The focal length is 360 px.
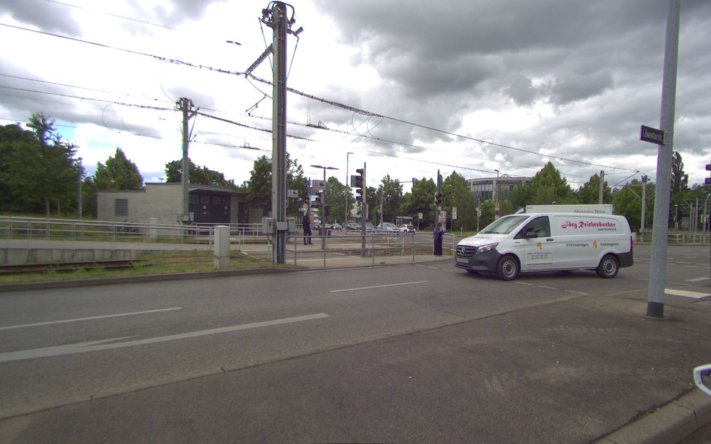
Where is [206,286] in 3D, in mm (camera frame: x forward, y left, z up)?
(7864, 3269, -1289)

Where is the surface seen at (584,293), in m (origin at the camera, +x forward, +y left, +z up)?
(7.02, -4.35, -1.28)

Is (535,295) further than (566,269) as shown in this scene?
No

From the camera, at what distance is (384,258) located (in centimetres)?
1387

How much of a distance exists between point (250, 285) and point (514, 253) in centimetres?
705

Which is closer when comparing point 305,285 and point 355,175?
point 305,285

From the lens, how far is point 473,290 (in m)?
8.07

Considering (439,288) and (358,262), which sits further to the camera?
(358,262)

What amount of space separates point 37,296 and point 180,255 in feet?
23.0

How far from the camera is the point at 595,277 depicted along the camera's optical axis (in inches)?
403

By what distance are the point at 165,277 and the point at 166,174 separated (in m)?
45.3

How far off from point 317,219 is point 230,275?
34.8 m

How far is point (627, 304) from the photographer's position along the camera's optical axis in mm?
6211

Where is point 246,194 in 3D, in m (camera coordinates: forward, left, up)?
(32.44, 9.97, 2.56)

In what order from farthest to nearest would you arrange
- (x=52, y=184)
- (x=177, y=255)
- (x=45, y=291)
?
(x=52, y=184)
(x=177, y=255)
(x=45, y=291)

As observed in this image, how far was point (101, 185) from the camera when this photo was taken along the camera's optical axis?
34514 mm

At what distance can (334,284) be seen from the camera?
28.1ft

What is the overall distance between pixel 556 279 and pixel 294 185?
24.7m

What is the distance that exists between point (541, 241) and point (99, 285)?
1113 centimetres

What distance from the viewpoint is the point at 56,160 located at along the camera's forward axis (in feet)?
87.0

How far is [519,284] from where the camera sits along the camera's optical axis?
350 inches

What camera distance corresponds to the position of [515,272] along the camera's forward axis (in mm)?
10197

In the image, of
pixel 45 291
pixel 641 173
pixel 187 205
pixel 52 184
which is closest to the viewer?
pixel 45 291
